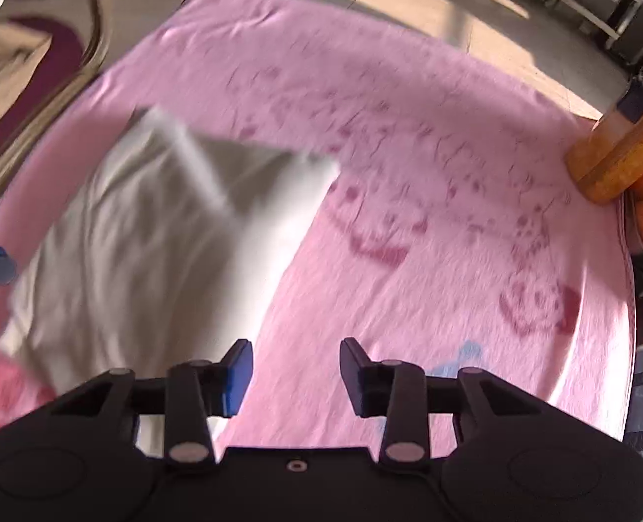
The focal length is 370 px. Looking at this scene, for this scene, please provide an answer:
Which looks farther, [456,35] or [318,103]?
[456,35]

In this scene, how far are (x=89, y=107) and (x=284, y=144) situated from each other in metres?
0.23

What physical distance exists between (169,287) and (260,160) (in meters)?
0.13

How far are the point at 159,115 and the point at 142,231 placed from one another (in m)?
0.13

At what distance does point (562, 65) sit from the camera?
126.4 cm

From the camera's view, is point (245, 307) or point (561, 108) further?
point (561, 108)

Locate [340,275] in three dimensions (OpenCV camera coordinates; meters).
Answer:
(0.015, 0.012, 0.295)

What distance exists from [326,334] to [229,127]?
8.58 inches

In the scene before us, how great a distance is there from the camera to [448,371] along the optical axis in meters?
0.28

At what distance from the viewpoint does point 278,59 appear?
0.39m

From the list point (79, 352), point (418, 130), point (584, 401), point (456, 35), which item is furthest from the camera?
point (456, 35)

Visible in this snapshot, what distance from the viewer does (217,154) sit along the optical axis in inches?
11.39

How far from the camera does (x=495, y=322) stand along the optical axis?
0.30 m

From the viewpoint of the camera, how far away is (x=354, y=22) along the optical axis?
1.419ft

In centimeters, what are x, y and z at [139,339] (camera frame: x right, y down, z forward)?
(-12.3, 5.4, 22.3)

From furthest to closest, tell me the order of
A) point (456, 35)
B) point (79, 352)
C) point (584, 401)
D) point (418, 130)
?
1. point (456, 35)
2. point (418, 130)
3. point (584, 401)
4. point (79, 352)

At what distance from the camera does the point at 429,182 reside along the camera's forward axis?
341mm

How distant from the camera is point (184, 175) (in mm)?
262

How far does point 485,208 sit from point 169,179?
29.2cm

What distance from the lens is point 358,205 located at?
0.32 metres

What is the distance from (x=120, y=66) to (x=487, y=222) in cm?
45.7

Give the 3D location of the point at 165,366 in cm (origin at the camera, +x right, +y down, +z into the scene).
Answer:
(-10.1, 7.0, 21.9)
